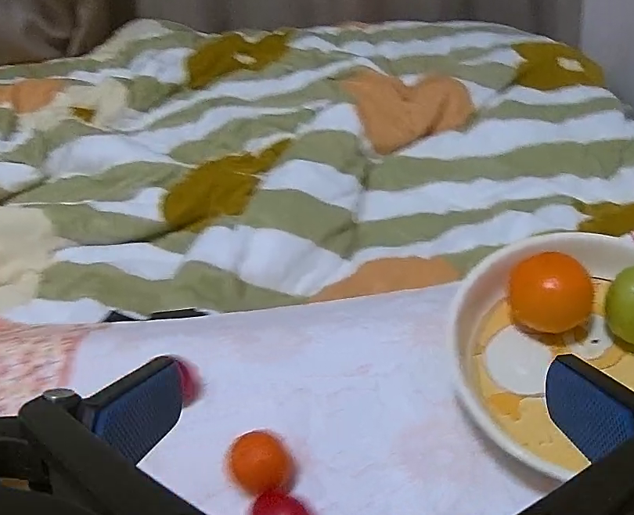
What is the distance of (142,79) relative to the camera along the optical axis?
107.1 cm

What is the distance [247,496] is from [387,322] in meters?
0.153

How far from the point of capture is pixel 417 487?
304 millimetres

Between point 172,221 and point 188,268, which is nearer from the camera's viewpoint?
point 188,268

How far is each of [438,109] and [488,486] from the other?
0.726m

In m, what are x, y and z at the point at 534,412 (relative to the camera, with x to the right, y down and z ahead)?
(0.128, 0.094, 0.323)

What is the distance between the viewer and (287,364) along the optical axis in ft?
1.234

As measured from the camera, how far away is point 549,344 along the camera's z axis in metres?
0.359

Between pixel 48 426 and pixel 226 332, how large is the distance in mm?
319

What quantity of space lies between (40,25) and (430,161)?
39.91 inches

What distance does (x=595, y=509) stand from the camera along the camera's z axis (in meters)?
0.064

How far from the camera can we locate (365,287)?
24.70 inches

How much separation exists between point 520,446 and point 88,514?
0.853ft

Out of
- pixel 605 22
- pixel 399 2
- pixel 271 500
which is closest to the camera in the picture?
pixel 271 500

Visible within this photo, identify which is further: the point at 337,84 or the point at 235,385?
the point at 337,84

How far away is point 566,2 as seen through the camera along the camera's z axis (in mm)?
1234

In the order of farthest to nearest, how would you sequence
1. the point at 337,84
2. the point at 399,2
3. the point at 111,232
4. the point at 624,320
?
the point at 399,2
the point at 337,84
the point at 111,232
the point at 624,320

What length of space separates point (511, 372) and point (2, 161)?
903 millimetres

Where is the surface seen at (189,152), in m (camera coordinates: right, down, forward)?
(-0.205, -0.165, 0.906)

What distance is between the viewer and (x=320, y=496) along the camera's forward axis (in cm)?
30.5

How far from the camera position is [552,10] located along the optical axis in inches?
50.39

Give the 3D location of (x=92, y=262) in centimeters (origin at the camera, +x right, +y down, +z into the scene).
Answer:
(-29.8, 0.9, 73.7)

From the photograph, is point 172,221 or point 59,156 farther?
point 59,156
